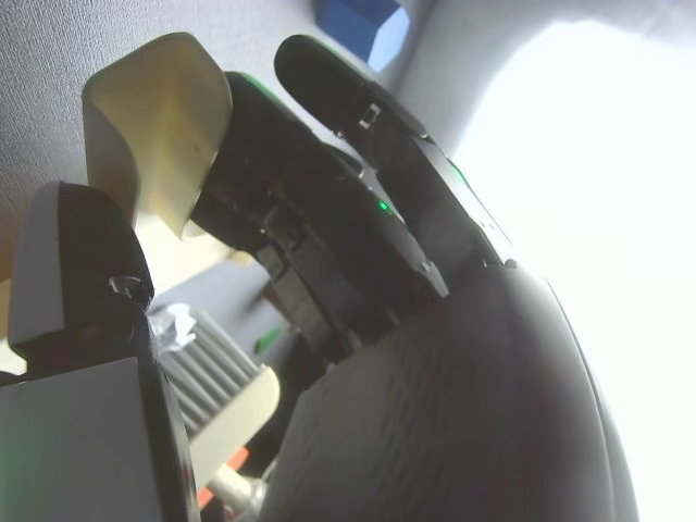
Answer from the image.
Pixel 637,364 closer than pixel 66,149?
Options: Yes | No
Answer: No
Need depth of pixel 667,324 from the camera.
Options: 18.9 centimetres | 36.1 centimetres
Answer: 36.1 centimetres
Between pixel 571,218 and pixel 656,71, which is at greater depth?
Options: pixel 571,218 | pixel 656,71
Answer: pixel 571,218
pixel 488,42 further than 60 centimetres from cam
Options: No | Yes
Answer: No
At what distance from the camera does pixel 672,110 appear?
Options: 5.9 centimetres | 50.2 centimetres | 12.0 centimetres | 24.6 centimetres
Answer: 24.6 centimetres
